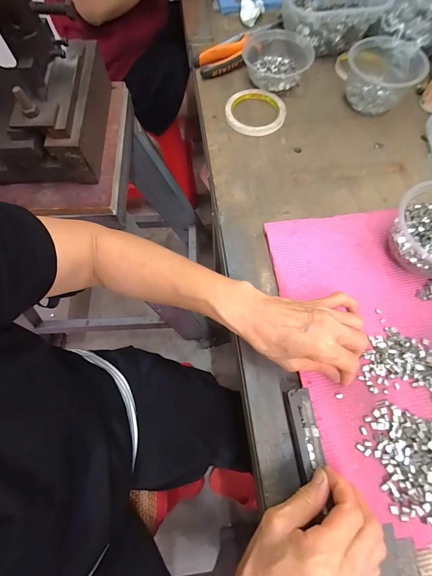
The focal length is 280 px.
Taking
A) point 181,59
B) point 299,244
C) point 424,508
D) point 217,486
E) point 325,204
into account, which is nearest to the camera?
point 424,508

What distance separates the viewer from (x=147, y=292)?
32.1cm

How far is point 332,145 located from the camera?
0.449 m

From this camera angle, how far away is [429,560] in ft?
0.832

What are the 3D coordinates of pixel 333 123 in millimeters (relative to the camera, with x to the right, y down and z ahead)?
(194, -271, 471)

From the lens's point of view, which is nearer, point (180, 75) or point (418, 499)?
point (418, 499)

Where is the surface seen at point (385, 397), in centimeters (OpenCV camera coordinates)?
(18.1, 11.7, 30.4)

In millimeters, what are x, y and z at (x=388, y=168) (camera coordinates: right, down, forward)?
(261, -181, 430)

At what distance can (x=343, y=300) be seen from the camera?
29.7cm

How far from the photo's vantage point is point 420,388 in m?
0.307

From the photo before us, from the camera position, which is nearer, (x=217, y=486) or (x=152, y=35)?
(x=152, y=35)

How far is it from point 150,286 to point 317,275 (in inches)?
8.09

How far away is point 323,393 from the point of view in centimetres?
30.8

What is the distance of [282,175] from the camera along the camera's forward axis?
1.416ft

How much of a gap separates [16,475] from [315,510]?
0.233 m

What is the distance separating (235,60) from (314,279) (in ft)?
1.371

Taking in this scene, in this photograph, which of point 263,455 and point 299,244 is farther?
point 299,244

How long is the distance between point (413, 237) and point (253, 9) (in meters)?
0.555

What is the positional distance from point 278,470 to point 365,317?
0.194m

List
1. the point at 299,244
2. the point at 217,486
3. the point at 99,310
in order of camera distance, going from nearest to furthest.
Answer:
the point at 299,244 → the point at 217,486 → the point at 99,310

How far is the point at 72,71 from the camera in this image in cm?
43.1

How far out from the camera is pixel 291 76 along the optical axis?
46.5 cm

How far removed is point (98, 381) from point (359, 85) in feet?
2.023
